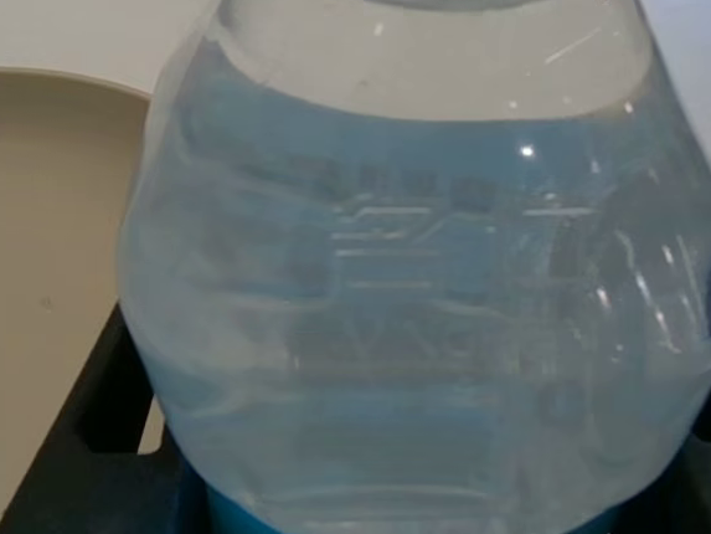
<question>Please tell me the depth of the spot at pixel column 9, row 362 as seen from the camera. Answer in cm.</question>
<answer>21.7 cm</answer>
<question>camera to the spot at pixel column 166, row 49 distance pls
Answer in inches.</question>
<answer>13.9 in</answer>
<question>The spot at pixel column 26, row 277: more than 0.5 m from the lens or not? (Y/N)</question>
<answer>N</answer>
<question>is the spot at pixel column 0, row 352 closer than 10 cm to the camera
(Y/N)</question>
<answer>N</answer>
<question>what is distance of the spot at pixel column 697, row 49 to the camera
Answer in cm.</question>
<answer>36.8 cm</answer>
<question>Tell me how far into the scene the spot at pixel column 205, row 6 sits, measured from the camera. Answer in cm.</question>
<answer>38.3 cm</answer>
